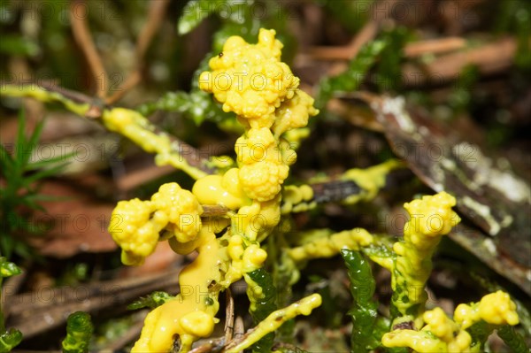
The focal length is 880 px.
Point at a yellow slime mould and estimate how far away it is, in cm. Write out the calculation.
Pixel: (262, 124)
Edges: (251, 239), (262, 28)
Span in the image = sqrt((262 - 251)**2 + (239 - 28)**2) = 211 px
Actual span ~ 1.7 cm
Distance = focal length * actual span / span in the image = 880 * 1.7 / 211 = 7.1 cm
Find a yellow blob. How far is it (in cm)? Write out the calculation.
Pixel: (419, 249)
Edges: (398, 318), (437, 194)
Span in the image = sqrt((437 - 398)**2 + (318 - 194)**2) = 130 px
Actual span ~ 1.0 cm
Distance = focal length * actual span / span in the image = 880 * 1.0 / 130 = 6.8 cm
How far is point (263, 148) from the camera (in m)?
0.070
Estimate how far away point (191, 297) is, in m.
0.069
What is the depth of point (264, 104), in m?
0.071
